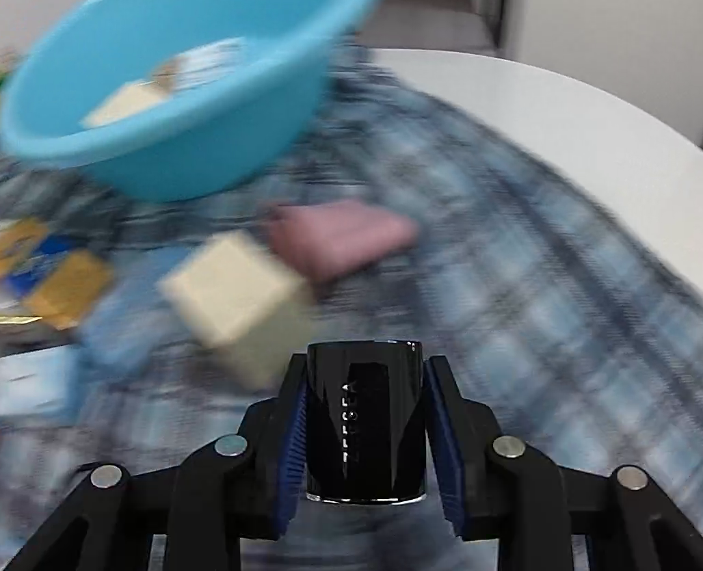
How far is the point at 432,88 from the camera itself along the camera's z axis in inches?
14.76

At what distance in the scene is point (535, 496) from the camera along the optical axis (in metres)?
0.062

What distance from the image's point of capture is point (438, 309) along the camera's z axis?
0.197m

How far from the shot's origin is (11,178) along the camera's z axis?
0.308 m

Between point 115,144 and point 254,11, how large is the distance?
25.3 centimetres

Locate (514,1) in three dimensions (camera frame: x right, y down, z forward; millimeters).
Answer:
(588, -1022, 1182)

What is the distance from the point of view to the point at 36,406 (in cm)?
17.2

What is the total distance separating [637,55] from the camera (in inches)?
43.45

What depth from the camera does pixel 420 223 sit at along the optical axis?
0.220m

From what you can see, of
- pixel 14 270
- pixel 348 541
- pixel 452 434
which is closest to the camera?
pixel 452 434

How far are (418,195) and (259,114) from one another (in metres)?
0.107

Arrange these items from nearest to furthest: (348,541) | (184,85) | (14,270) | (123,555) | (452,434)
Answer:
(123,555) < (452,434) < (348,541) < (14,270) < (184,85)

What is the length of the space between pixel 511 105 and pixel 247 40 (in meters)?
0.264

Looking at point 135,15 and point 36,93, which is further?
point 135,15

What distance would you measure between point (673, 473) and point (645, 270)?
4.56 inches

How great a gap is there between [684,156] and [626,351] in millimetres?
265

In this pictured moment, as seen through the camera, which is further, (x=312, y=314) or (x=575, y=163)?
(x=575, y=163)

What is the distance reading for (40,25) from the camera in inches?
26.04

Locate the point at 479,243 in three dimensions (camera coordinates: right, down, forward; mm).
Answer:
(71, -23, 225)

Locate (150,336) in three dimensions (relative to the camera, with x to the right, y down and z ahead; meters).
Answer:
(-0.108, 0.028, 0.207)

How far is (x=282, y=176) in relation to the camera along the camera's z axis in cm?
28.0

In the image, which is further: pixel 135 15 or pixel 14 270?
pixel 135 15

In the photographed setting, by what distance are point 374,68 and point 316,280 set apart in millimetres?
303
